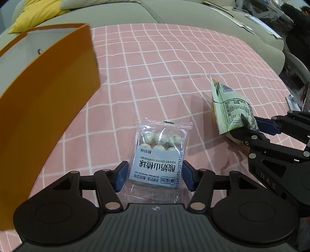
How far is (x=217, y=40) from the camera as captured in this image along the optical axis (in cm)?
38.2

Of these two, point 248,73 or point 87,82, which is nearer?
point 87,82

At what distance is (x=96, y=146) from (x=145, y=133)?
0.07m

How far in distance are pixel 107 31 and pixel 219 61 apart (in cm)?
32.5

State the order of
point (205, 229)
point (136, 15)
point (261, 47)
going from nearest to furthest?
point (205, 229)
point (136, 15)
point (261, 47)

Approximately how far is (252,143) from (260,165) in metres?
0.03

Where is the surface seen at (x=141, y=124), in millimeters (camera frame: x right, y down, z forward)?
(-16, -6, 168)

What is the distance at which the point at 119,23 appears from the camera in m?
0.39

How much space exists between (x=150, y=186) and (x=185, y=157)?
65 mm

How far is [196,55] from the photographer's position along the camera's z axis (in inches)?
12.05

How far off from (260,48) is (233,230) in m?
0.96

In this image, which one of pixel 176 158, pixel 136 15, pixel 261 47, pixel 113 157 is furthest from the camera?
pixel 261 47

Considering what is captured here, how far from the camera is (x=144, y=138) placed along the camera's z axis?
0.523 ft

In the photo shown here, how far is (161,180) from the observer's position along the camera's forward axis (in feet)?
0.46

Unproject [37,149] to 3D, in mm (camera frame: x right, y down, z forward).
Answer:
(-148, 25, 134)

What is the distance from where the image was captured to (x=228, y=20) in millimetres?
575

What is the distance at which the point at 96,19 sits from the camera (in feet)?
1.30

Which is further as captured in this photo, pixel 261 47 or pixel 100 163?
pixel 261 47

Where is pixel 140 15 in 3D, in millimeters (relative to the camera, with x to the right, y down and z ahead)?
(-62, -470, 456)

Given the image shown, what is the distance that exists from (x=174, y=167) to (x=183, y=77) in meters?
0.18

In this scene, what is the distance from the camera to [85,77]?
0.18 m

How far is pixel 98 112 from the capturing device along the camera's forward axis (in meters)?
0.20
